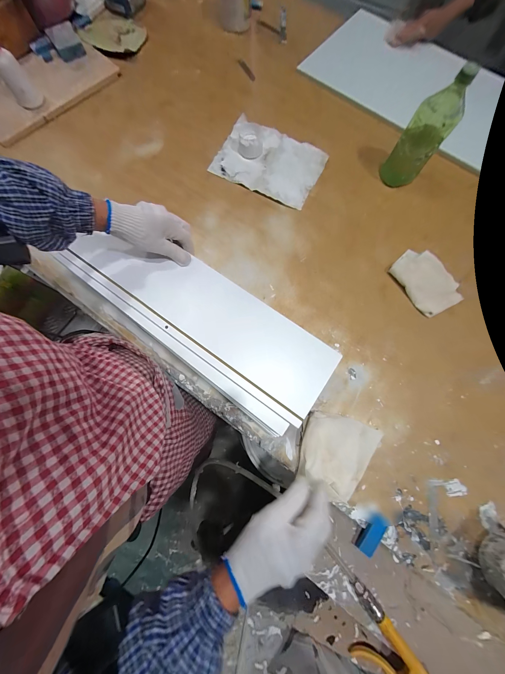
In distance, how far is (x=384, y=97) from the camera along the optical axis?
778mm

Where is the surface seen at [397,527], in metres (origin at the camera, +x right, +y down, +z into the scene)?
(0.266, 0.349, 0.413)

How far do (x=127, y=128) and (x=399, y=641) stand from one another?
1.259 m

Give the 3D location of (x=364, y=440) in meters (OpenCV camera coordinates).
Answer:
(0.217, 0.200, 0.434)

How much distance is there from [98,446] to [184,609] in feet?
0.704

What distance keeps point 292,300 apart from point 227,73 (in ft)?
2.518

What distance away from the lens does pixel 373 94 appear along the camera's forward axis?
2.531 ft

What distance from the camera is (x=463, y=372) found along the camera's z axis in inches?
18.89

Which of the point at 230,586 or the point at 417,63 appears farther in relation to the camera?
the point at 417,63

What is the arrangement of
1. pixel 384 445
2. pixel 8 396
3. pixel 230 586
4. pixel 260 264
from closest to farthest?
1. pixel 8 396
2. pixel 230 586
3. pixel 384 445
4. pixel 260 264

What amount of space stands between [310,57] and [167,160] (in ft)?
1.802

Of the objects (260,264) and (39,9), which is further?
(39,9)

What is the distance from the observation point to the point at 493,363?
489 millimetres

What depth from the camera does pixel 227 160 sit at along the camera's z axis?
0.612m

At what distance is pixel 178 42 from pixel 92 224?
0.899m

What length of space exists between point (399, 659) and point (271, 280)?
2.302 feet

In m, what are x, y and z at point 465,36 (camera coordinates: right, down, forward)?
(0.813, -1.148, 0.860)

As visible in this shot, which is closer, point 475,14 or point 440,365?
point 440,365

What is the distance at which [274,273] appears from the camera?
1.767ft

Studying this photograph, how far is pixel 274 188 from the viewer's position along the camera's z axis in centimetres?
58.0

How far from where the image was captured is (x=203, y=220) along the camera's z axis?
22.25 inches

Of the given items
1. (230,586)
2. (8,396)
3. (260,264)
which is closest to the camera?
(8,396)

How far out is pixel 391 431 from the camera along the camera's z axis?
17.85 inches
